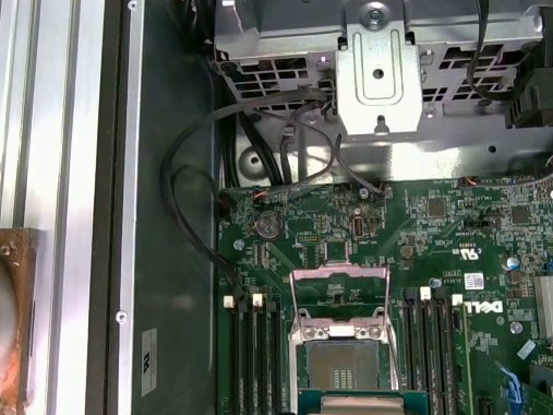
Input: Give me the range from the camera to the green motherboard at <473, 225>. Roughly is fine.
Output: roughly 30 cm
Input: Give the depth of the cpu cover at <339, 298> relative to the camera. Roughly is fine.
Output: roughly 31 cm
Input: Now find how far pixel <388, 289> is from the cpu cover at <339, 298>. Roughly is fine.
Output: roughly 4 cm
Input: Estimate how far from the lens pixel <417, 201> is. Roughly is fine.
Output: roughly 31 cm
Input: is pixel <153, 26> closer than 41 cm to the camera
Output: yes
